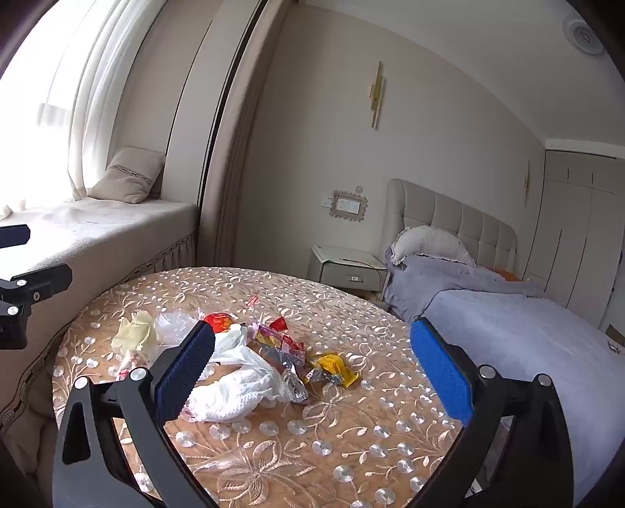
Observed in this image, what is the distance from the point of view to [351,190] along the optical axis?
170.3cm

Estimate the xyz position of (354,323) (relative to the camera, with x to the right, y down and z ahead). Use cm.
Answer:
(10.0, 16.0, 55.5)

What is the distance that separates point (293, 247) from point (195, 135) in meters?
1.026

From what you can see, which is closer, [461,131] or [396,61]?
[396,61]

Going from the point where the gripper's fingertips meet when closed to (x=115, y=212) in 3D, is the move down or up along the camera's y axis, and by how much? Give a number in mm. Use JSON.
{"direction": "up", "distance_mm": 196}

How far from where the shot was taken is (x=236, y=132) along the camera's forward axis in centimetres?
103.3

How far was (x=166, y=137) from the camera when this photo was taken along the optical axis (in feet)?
3.450

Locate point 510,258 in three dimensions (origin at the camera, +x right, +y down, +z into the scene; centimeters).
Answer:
(226.8, 1.5, 204.9)

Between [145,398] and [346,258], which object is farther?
[346,258]

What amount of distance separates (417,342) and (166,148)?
4.773 ft

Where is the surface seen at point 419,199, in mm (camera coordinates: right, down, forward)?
(841, -445, 1713)

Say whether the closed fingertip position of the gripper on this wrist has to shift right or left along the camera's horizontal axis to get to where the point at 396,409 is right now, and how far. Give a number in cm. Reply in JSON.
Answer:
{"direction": "right", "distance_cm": 12.8}

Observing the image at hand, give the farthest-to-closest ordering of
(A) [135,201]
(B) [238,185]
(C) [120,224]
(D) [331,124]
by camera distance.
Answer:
(D) [331,124], (B) [238,185], (A) [135,201], (C) [120,224]

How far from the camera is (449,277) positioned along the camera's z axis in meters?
1.238

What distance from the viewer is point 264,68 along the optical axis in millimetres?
1139

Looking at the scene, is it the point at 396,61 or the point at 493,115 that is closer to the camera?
the point at 396,61

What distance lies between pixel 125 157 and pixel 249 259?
1110 millimetres

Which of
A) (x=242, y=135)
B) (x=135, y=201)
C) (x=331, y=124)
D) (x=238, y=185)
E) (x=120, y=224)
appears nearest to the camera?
(x=120, y=224)

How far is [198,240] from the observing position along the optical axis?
1133 millimetres

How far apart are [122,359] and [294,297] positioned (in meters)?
0.447

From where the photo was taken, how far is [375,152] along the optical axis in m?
1.645

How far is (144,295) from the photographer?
0.440m

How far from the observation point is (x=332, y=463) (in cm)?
20.0

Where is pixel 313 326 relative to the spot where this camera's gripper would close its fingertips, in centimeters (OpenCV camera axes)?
(0.2, 11.5, 38.1)

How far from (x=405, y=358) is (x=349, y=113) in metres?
1.673

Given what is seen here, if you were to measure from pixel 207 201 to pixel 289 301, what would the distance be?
0.773 metres

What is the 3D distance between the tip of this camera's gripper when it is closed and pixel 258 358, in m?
0.188
